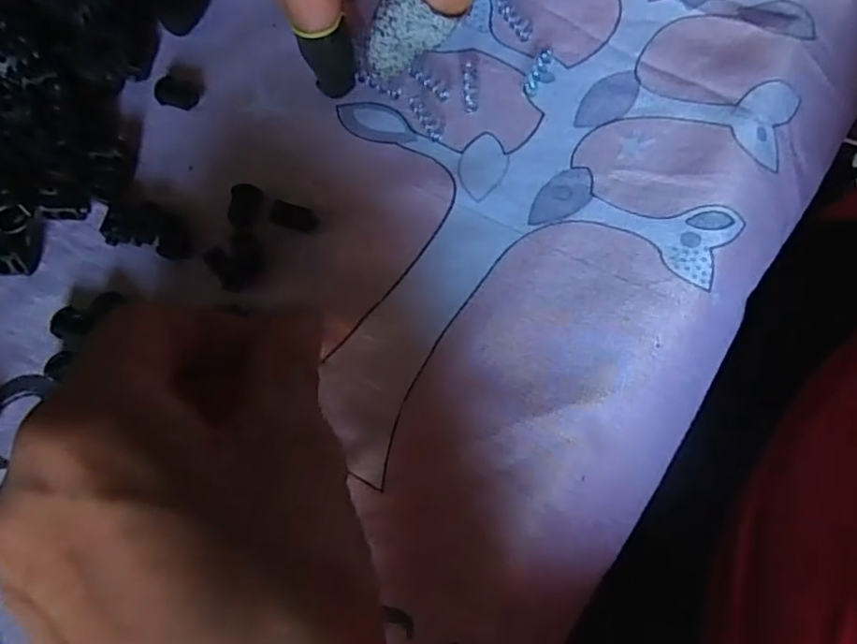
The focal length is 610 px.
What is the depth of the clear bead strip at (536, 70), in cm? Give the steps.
Edges: (550, 49), (529, 97)
True size ≈ 2.0 cm
Size in the image = √((550 - 529)² + (97 - 49)²) = 52 px
Distance = focal length × true size / size in the image = 610 × 2.0 / 52 = 23.5 cm
